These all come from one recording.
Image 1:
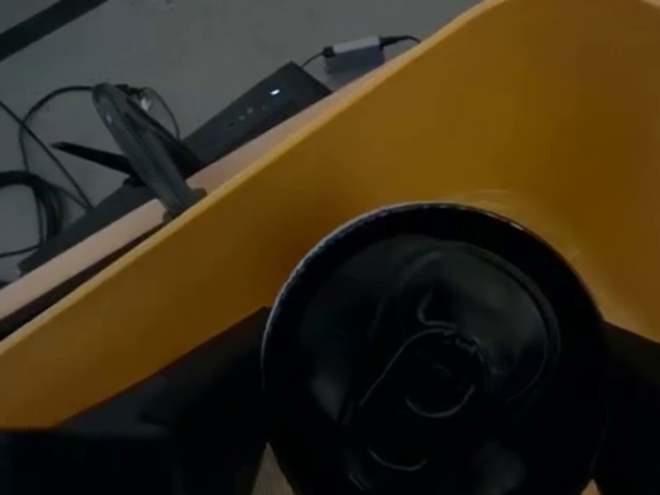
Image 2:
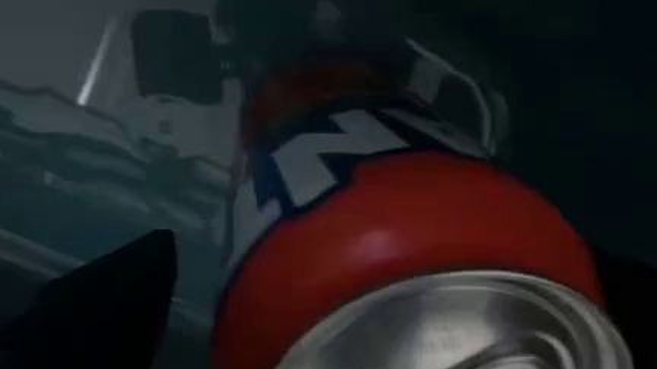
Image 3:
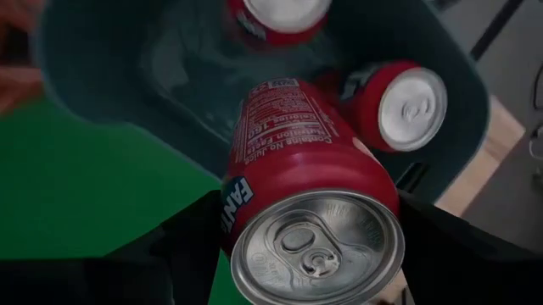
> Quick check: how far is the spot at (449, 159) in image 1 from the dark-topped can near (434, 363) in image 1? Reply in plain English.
The real-world distance between the spot at (449, 159) in image 1 and the dark-topped can near (434, 363) in image 1 is approximately 0.112 m.
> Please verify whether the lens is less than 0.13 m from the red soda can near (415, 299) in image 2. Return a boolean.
true
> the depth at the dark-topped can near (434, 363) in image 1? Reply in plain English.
The z-distance from the camera to the dark-topped can near (434, 363) in image 1 is 0.082 m.
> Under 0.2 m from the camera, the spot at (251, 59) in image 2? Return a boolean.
true
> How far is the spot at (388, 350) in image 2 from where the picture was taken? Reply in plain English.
Relative to the camera, the spot at (388, 350) in image 2 sits at a depth of 0.069 m.
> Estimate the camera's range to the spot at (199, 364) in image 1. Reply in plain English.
The estimated depth of the spot at (199, 364) in image 1 from the camera is 0.077 m.
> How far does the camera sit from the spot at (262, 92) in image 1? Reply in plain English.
Looking through the camera, the spot at (262, 92) in image 1 is about 0.638 m away.
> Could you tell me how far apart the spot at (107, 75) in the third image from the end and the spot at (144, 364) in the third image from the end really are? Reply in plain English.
In the real scene, the spot at (107, 75) in the third image from the end and the spot at (144, 364) in the third image from the end are separated by 1.212 m, point to point.
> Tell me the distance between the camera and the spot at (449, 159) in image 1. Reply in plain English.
In camera coordinates, the spot at (449, 159) in image 1 has a depth of 0.177 m.
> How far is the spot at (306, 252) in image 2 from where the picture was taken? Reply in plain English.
From where the picture was taken, the spot at (306, 252) in image 2 is about 0.071 m away.
